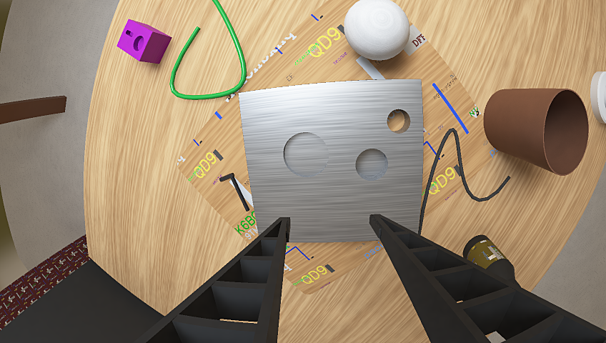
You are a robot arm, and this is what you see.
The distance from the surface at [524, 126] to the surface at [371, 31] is 17.1 centimeters.
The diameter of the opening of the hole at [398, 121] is 2.6 centimeters.
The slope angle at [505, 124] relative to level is 90 deg.
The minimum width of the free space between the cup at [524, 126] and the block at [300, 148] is 9.3 centimeters.
